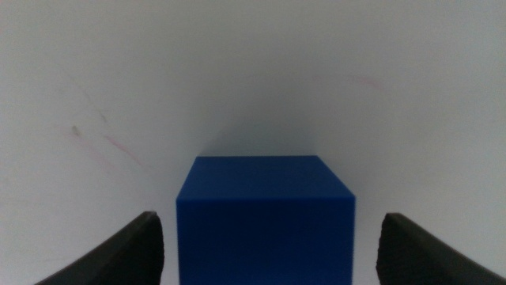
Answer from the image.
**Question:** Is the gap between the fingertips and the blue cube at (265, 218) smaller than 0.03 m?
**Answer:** yes

